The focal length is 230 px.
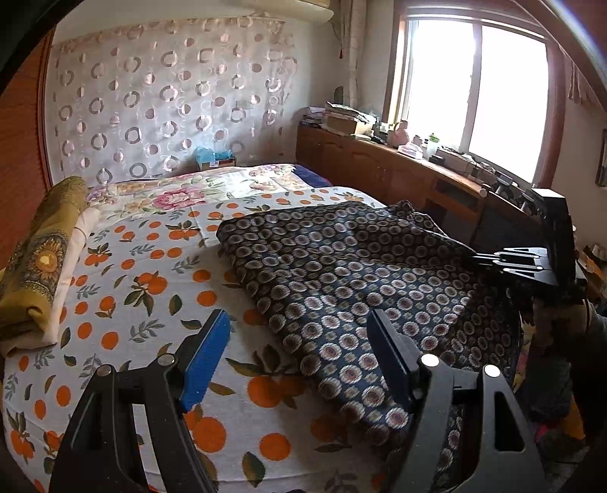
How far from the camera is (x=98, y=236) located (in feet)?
0.914

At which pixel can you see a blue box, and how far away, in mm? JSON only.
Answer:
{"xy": [213, 157], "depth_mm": 1759}

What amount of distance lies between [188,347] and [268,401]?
9.4cm

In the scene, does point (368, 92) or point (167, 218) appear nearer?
point (167, 218)

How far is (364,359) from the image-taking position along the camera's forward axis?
151 millimetres

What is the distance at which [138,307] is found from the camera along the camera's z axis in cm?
19.4

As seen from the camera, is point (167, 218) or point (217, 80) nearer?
point (167, 218)

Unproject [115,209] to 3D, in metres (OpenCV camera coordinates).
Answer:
(-0.838, -0.212, 0.824)

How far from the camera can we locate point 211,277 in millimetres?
244

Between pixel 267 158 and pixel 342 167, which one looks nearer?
pixel 342 167

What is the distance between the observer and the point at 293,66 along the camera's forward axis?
5.584ft

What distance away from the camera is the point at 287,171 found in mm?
1433

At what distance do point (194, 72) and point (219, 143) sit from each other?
734 mm

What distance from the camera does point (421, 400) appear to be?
0.056 metres

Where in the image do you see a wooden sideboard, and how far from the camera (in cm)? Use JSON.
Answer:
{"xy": [410, 178], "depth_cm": 136.0}

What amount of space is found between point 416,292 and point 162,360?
0.731ft

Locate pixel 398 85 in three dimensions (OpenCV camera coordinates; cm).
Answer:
(89.4, -151.1, 153.9)

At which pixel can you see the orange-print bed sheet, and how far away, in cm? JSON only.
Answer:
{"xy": [144, 281], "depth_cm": 22.4}

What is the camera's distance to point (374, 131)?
67.91 inches

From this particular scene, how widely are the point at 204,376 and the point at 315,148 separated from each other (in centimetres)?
222.6
